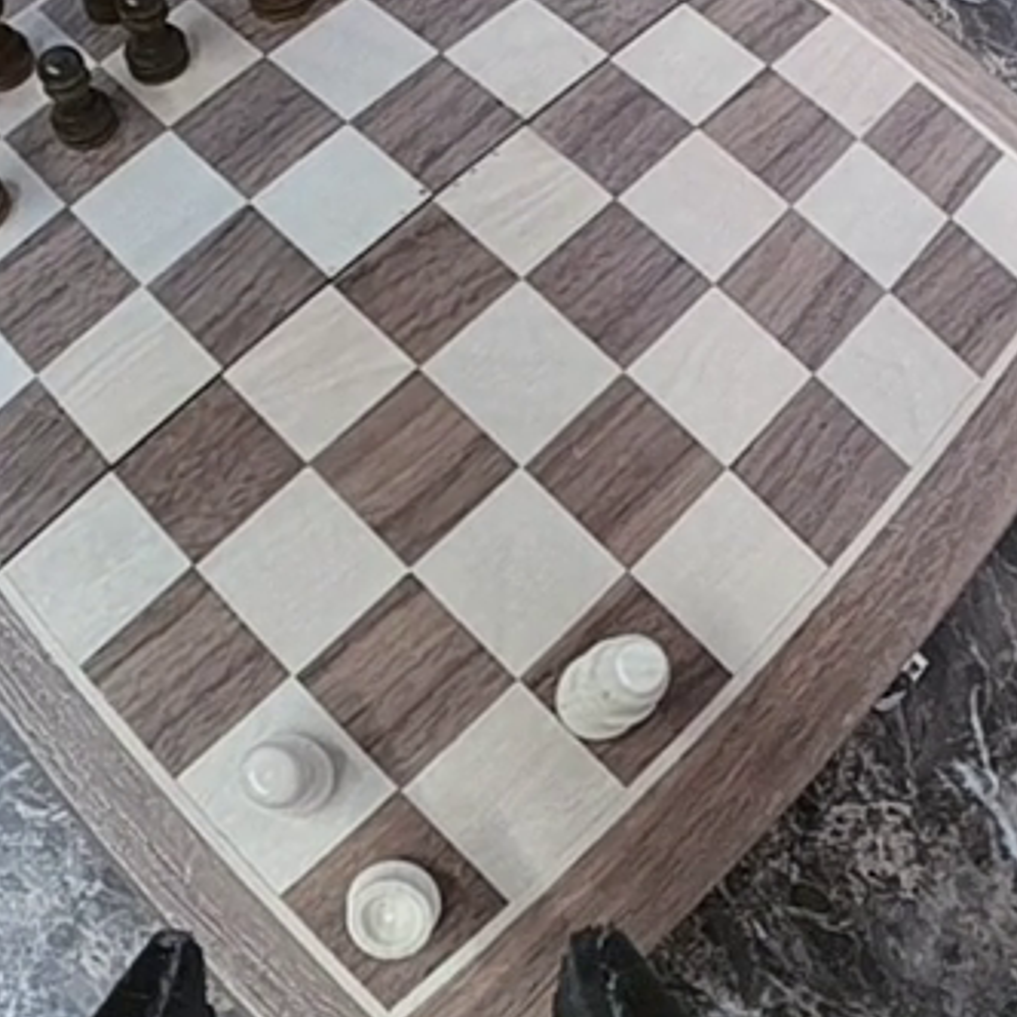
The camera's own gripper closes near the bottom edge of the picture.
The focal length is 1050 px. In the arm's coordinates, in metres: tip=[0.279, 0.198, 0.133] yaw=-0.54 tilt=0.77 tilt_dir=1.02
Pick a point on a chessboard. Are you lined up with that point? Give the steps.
Chessboard: pixel (589, 283)
Going straight down, the gripper lands at: (383, 893)
Gap right in the picture ≈ 0.045 m
Gap up in the picture ≈ 0.124 m
Picture right, in the arm's axes = (cos(yaw), sin(yaw)) = (cos(-0.54), sin(-0.54)) = (0.858, -0.514)
Picture up, in the arm's axes = (-sin(yaw), cos(yaw)) = (0.514, 0.858)
Move = gap right × picture right + gap up × picture up = 0.045 × (0.858, -0.514) + 0.124 × (0.514, 0.858) = (0.102, 0.083) m
Target = tip + move = (0.279, 0.198) + (0.102, 0.083) = (0.381, 0.281) m
Length of the move = √(0.102² + 0.083²) = 0.132 m
Lined up (within 0.02 m)? 0.132 ≥ 0.02, so no
